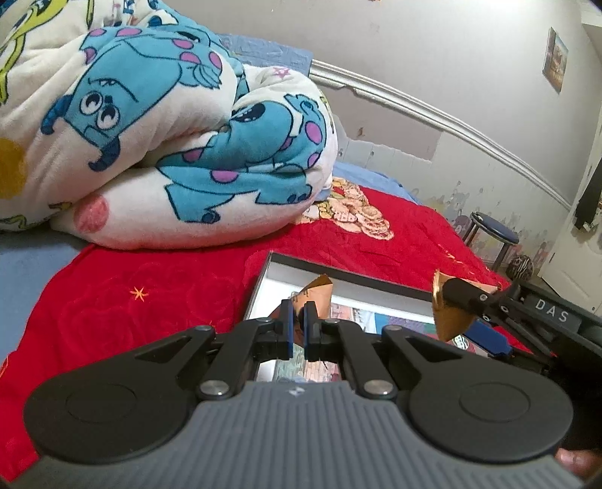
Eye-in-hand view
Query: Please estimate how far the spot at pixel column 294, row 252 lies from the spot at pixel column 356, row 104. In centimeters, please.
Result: I'd say 94.1 cm.
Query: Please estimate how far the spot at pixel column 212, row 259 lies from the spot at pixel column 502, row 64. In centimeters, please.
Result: I'd say 177.0 cm.
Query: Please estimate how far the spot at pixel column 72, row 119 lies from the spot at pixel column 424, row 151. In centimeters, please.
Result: I'd say 139.8 cm.
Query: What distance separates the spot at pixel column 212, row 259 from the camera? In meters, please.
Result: Maybe 0.356 m.
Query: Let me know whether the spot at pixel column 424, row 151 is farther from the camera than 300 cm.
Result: no
